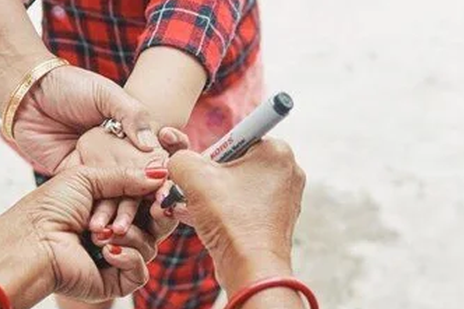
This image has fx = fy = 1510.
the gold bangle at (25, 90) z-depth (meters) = 1.05
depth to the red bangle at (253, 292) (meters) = 0.86
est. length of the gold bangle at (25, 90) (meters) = 0.06
